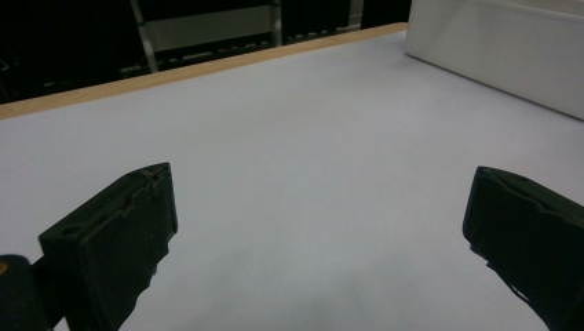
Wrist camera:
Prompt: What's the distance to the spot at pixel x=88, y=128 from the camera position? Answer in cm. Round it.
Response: about 30 centimeters

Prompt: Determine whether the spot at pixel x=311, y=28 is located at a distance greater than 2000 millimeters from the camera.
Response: yep

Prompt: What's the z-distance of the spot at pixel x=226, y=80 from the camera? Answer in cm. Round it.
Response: about 39 centimeters

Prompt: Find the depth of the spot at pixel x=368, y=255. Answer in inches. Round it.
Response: about 8 inches

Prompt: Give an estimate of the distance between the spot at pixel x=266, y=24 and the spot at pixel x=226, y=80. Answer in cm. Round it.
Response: about 156 centimeters

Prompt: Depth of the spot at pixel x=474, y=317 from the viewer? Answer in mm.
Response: about 161 millimeters

